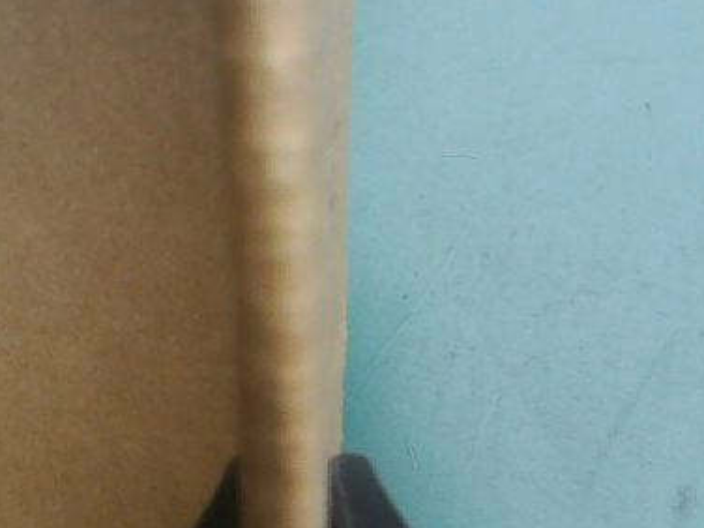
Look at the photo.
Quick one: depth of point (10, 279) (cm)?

about 16.8 cm

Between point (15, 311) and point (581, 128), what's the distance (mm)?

about 254 mm

